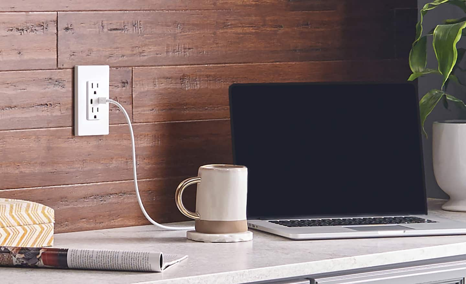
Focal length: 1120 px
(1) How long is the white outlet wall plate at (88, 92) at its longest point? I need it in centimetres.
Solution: I make the white outlet wall plate at (88, 92) about 12 centimetres.
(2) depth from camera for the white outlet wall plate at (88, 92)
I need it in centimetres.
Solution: Maybe 188 centimetres.
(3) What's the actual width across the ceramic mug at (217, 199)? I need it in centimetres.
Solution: I'd estimate 11 centimetres.
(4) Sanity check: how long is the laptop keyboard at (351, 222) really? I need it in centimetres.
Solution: I'd put the laptop keyboard at (351, 222) at 27 centimetres.
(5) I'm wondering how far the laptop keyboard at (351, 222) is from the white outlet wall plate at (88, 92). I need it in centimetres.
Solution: approx 49 centimetres
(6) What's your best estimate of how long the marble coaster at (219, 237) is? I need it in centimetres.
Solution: Estimated 10 centimetres.
